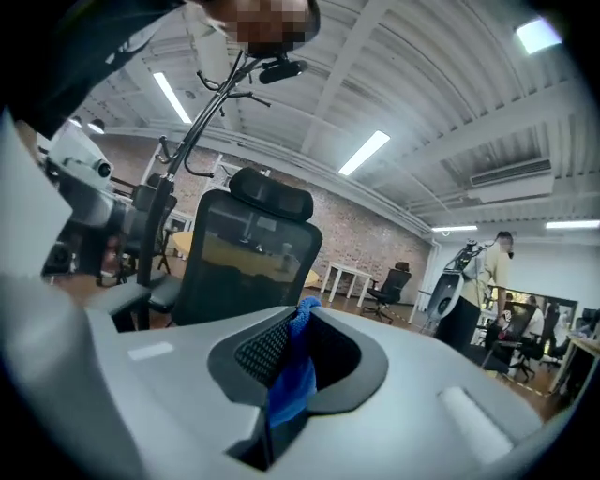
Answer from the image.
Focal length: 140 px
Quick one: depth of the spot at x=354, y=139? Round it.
2.0 meters

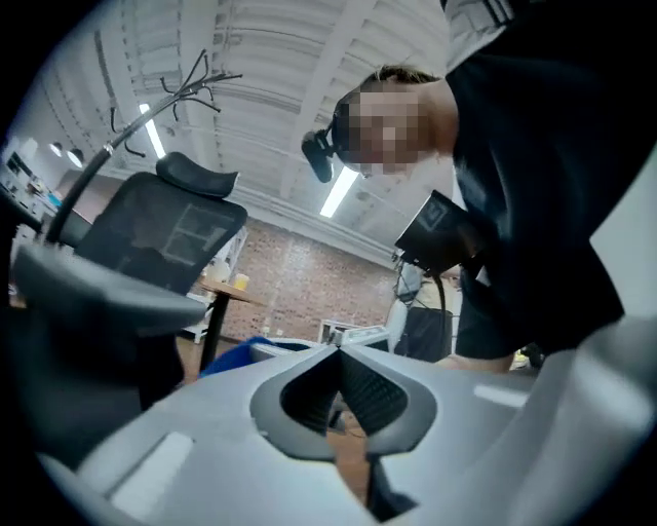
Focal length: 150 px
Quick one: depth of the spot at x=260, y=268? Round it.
2.6 meters

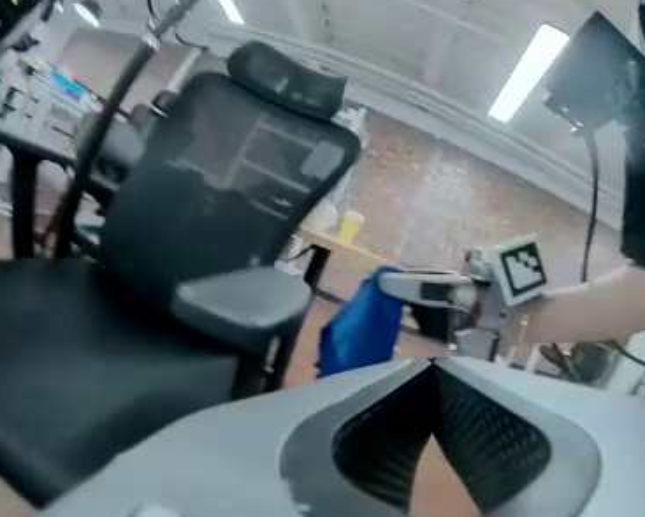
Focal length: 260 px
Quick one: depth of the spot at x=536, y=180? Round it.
2.2 meters

